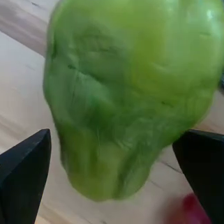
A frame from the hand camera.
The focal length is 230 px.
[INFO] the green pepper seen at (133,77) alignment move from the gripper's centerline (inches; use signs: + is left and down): [-0.1, -1.4]
